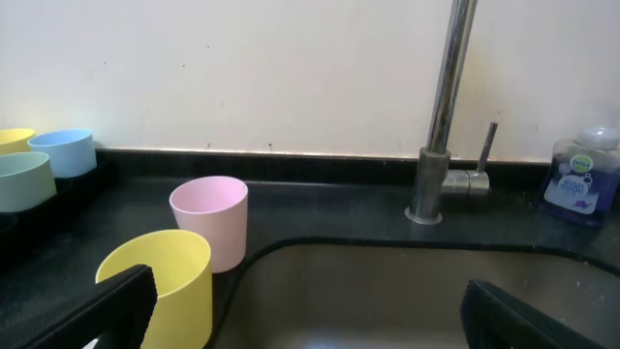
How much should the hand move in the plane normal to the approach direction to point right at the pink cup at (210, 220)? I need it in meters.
left by 0.093 m and down by 0.095 m
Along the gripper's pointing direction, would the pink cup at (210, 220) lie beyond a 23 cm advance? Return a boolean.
false
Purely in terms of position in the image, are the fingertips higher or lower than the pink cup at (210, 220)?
lower
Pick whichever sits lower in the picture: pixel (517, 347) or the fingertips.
pixel (517, 347)
